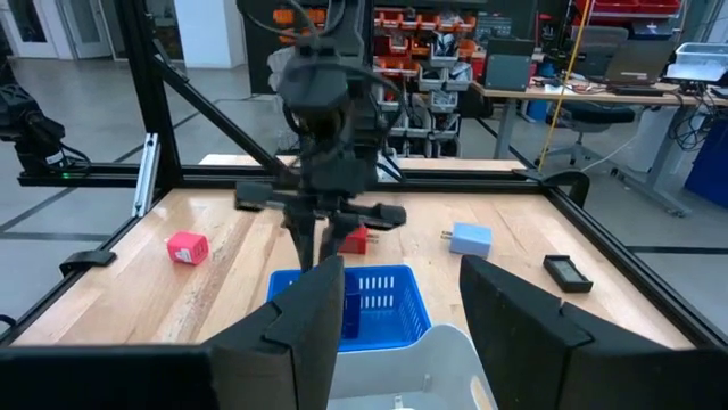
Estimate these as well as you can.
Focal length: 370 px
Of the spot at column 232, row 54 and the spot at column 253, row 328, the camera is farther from the spot at column 232, row 54.
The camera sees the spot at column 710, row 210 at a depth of 2.48 m.
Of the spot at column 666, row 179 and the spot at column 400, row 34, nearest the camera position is the spot at column 400, row 34.
